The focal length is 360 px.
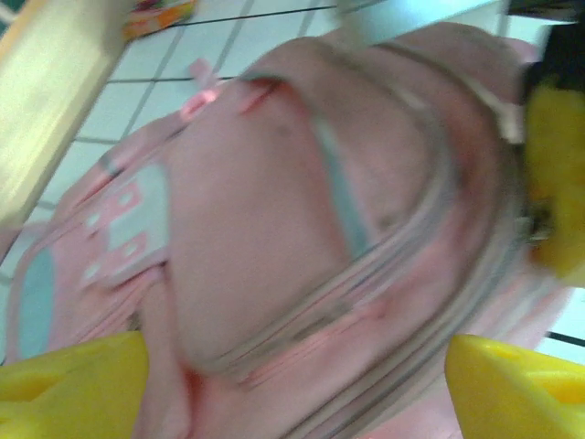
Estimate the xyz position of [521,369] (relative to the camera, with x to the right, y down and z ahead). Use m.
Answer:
(0.046, 0.030, 0.072)

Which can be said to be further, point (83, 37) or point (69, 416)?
point (83, 37)

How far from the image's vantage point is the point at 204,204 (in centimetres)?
23.4

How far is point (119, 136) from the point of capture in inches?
17.98

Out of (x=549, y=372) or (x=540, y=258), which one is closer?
(x=549, y=372)

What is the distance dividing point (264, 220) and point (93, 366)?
0.455 ft

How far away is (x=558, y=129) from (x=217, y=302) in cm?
16.6

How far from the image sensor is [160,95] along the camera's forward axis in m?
0.46

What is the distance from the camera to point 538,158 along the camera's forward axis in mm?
118

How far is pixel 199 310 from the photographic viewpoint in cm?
19.9

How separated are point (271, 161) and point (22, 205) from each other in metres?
0.43

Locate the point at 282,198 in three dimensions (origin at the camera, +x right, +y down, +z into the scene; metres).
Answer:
(-0.005, -0.013, 0.207)

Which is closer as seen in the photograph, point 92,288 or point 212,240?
point 212,240

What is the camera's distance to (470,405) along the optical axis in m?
0.08

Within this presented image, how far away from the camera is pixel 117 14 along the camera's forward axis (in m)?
0.56

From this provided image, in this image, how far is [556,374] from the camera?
71mm

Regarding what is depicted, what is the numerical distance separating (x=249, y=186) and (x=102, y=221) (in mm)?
138
